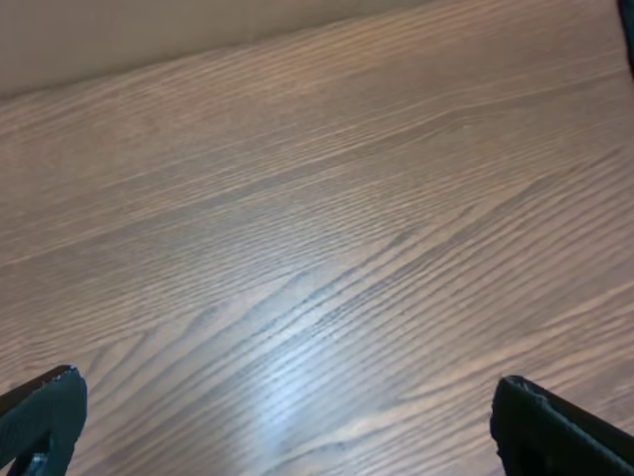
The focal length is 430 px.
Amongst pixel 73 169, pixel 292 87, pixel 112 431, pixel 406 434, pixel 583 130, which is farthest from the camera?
pixel 583 130

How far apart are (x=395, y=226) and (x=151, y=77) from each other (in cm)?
27.7

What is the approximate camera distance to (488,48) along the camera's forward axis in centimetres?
50.6

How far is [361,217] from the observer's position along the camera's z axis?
38.7 cm

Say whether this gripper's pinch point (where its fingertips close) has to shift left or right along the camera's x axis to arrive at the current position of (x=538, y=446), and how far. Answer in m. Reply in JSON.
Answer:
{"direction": "right", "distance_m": 0.047}

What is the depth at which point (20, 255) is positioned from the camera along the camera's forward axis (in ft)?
1.060

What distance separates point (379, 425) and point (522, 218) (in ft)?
0.772

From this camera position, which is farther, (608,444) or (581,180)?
(581,180)

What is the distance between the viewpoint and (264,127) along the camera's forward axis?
1.345 ft

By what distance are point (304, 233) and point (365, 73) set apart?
202mm

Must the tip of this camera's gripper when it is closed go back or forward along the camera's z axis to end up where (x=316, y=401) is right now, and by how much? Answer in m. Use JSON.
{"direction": "forward", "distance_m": 0.223}

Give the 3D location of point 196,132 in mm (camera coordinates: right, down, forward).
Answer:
(-113, -98, 396)

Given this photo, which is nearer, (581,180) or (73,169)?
(73,169)

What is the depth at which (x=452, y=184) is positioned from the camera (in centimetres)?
41.8

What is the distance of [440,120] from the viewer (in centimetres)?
44.9

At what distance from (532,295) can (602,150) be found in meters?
0.202

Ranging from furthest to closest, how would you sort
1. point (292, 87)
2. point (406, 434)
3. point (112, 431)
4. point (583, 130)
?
1. point (583, 130)
2. point (292, 87)
3. point (406, 434)
4. point (112, 431)

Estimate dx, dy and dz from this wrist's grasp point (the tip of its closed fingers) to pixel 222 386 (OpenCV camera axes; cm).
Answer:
(-6.3, 7.5, 21.5)

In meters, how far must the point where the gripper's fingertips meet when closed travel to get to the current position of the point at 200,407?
0.238

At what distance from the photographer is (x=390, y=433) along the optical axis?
1.041 ft

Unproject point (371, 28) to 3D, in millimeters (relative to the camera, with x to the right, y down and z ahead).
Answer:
(62, -237, 489)

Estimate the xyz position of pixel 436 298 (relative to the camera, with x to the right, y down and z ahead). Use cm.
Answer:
(10.0, 5.1, 36.7)

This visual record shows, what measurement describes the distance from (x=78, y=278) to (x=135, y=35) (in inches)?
9.05

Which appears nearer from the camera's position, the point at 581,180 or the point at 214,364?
the point at 214,364

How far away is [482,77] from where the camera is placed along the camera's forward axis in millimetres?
485

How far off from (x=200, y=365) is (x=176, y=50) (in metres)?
0.308

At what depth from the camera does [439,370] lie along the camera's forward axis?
342 mm
